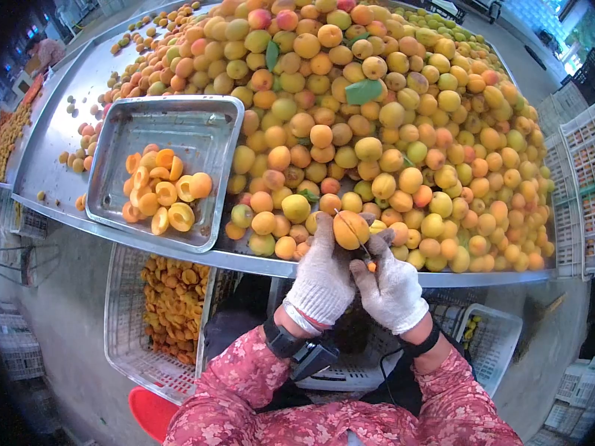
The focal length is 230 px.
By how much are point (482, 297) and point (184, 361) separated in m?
1.263

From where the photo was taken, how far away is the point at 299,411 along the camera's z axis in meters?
0.244

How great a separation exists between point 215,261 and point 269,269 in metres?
0.087

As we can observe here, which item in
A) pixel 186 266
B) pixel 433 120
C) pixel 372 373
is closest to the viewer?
pixel 433 120

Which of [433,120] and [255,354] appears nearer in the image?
[255,354]

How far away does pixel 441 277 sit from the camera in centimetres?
34.8

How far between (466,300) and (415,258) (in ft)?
2.318

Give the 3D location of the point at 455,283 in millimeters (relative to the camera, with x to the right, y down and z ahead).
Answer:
(294, 117, 345)

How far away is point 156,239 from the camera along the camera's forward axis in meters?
0.331

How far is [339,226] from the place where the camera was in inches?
9.94

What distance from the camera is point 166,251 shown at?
13.26 inches

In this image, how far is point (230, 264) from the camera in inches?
13.28

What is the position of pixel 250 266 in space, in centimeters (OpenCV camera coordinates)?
(-7.1, 6.5, 33.6)

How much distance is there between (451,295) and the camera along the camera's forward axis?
0.773 metres

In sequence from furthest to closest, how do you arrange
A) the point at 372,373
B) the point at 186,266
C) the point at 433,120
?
1. the point at 186,266
2. the point at 372,373
3. the point at 433,120

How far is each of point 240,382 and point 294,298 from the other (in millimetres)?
140

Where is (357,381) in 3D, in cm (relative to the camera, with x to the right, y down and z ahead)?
(15.0, 42.2, 48.2)

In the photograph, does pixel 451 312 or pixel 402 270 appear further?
pixel 451 312

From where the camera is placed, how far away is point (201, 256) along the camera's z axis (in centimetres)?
33.7

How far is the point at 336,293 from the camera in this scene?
251 mm

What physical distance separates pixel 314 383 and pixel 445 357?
13.19 inches

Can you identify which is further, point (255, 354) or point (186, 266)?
point (186, 266)

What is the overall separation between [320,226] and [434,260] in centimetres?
23.8
